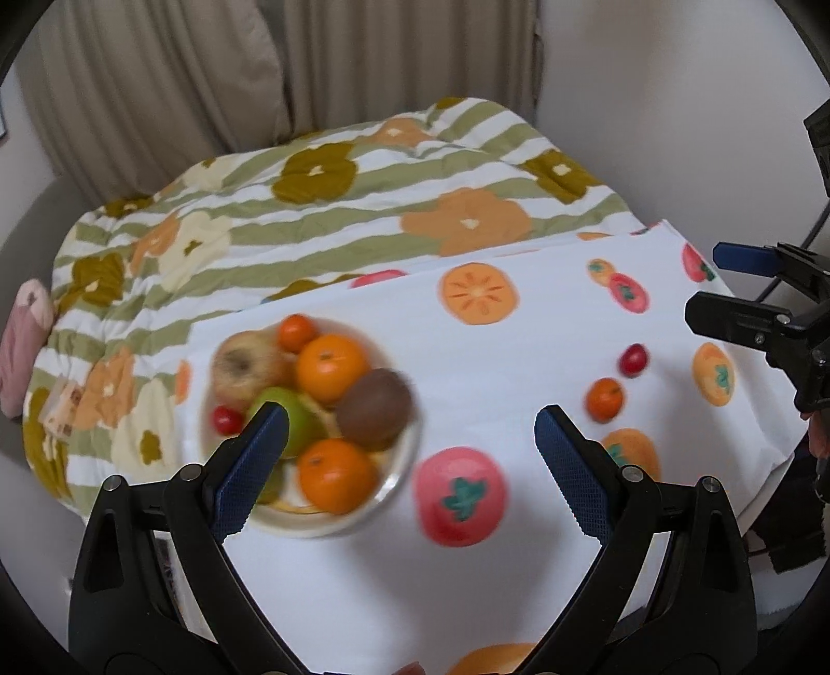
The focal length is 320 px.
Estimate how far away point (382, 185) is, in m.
0.742
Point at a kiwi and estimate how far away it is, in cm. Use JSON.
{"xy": [376, 408], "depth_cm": 21.1}
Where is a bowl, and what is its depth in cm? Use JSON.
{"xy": [396, 460], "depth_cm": 21.4}
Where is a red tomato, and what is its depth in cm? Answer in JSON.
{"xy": [459, 486], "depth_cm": 22.8}
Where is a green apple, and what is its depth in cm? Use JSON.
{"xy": [306, 430], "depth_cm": 20.9}
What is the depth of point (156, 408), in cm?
46.5
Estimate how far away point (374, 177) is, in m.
0.745
